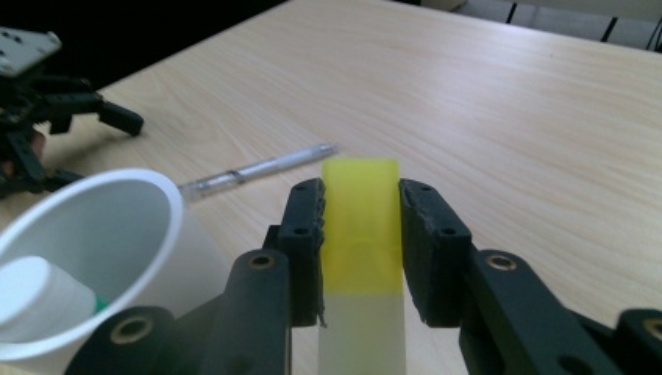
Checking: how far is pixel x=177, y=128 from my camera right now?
360 millimeters

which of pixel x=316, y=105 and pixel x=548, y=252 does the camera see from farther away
Pixel x=316, y=105

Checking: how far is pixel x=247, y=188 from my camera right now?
280 millimeters

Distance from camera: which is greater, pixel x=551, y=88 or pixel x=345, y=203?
Pixel x=551, y=88

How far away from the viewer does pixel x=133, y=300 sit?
114 millimeters

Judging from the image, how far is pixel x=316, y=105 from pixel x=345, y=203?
265 millimeters

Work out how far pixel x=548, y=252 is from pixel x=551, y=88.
182 millimeters

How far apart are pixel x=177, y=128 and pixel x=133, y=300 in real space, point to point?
283 millimeters

